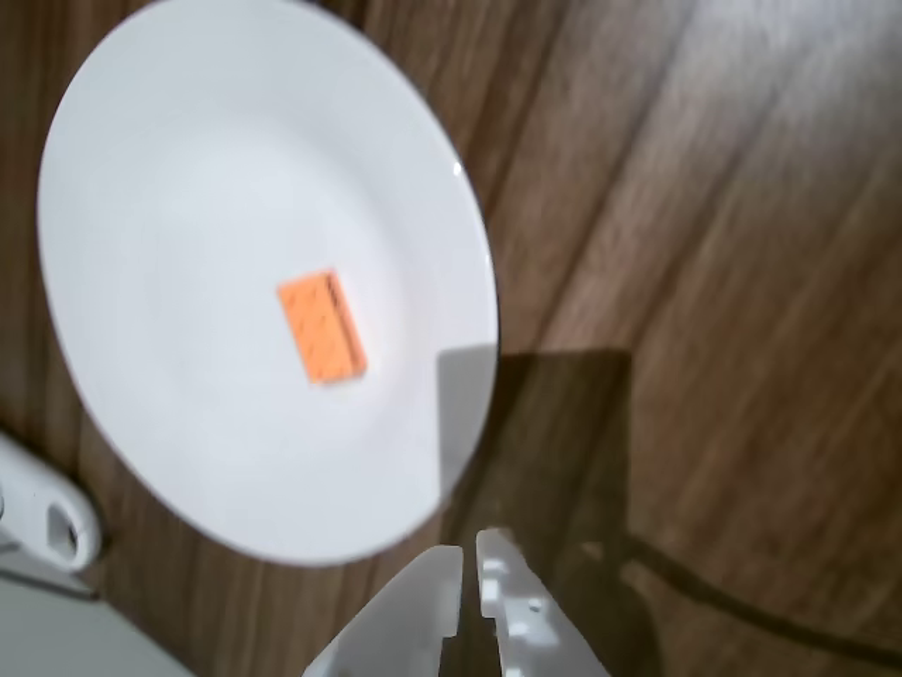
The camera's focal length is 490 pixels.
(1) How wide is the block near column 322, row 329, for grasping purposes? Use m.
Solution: 0.021 meters.
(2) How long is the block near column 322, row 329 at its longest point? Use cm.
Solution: 3.7 centimeters.
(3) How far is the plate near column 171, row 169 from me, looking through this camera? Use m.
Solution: 0.181 meters.
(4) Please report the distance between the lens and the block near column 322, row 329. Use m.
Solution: 0.159 meters.
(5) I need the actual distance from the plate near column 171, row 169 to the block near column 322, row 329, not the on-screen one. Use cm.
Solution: 8.8 centimeters.
